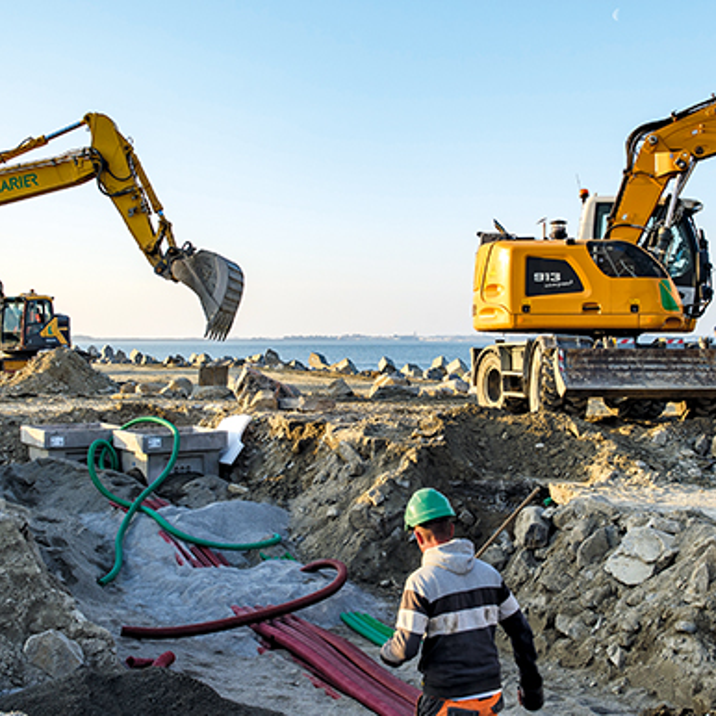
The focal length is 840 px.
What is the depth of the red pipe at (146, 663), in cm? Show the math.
Opposite edges: (126, 664), (176, 658)
Physical size ≈ 30.0 cm
Apparent size = sqrt((176 - 126)^2 + (664 - 658)^2) = 50 px
Depth = focal length * physical size / apparent size = 840 * 30.0 / 50 = 504.0 cm
